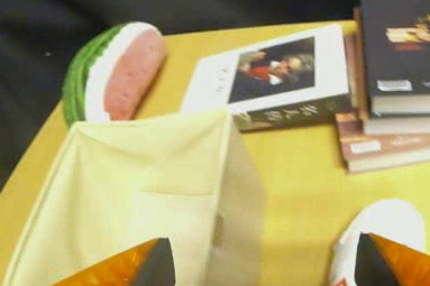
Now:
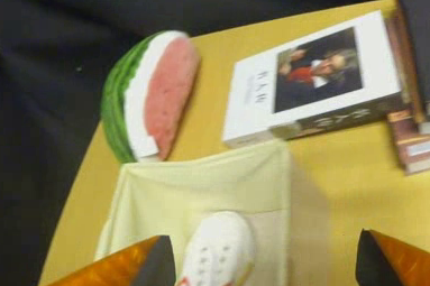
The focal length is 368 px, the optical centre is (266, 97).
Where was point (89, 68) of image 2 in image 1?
[58, 54]
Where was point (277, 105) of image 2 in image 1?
[232, 97]
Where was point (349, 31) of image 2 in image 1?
[309, 40]
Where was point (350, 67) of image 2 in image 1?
[305, 69]
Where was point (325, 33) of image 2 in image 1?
[286, 39]
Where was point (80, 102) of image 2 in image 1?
[43, 88]
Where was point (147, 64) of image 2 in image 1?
[116, 46]
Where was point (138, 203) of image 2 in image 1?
[81, 165]
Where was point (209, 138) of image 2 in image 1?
hidden
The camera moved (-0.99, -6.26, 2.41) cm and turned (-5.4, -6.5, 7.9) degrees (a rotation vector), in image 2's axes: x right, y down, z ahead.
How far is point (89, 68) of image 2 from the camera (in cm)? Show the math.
Match in image 1: (58, 54)
Lens distortion: too large to triangulate
Depth by eye ~ 100.3 cm
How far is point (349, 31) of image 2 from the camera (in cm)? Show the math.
Match in image 1: (309, 40)
Lens distortion: too large to triangulate
Depth by eye ~ 54.6 cm
